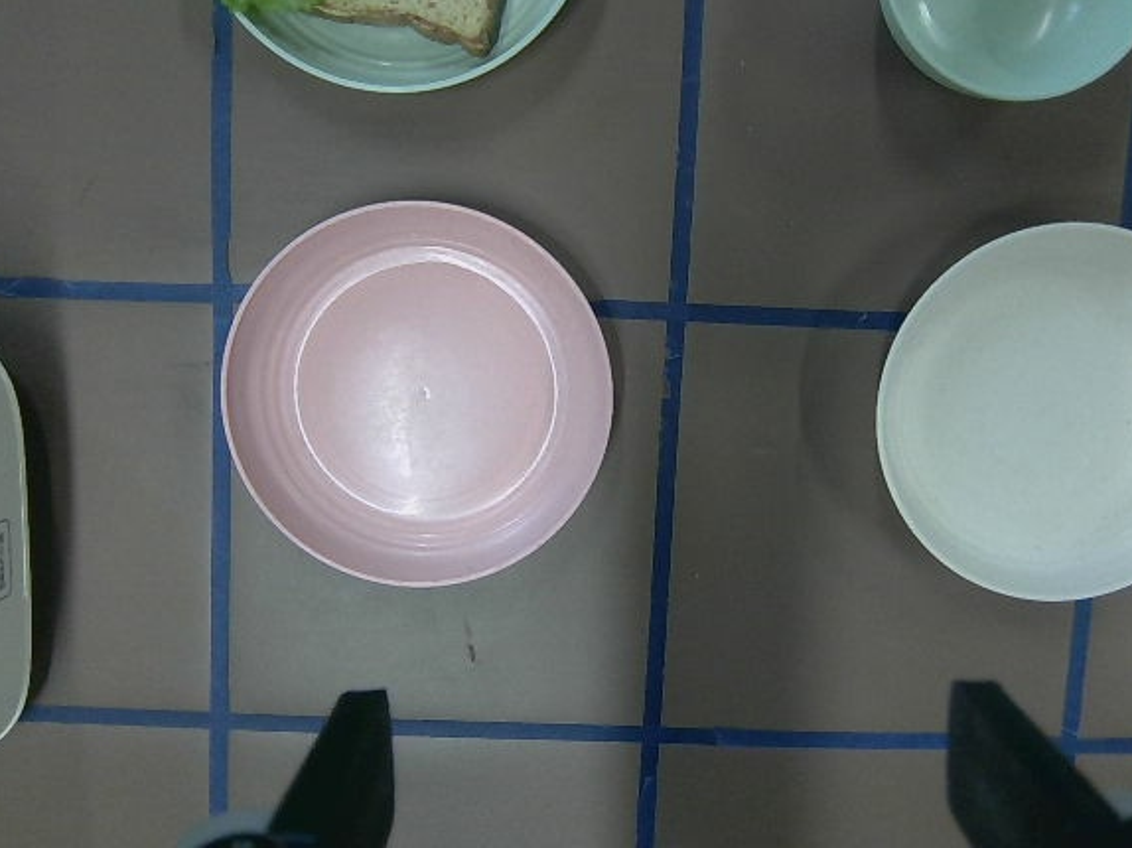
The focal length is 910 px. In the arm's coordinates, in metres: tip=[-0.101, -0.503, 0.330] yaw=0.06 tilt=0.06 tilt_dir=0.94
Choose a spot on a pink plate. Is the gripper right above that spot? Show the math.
Pink plate: at (417, 391)
Where the gripper would land: (598, 445)
Gap right in the image ≈ -0.097 m
Gap up in the image ≈ 0.030 m
Image right, in the arm's axes = (cos(yaw), sin(yaw)) = (cos(0.06), sin(0.06)) = (0.998, 0.060)
Image up, in the arm's axes = (-sin(yaw), cos(yaw)) = (-0.060, 0.998)
Move = gap right × image right + gap up × image up = -0.097 × (0.998, 0.060) + 0.030 × (-0.060, 0.998) = (-0.099, 0.024) m
Goal = tip + move = (-0.101, -0.503) + (-0.099, 0.024) = (-0.200, -0.479) m
Length of the move = √((-0.099)² + 0.024²) = 0.102 m
Lined up (within 0.02 m)? 0.102 ≥ 0.02, so no
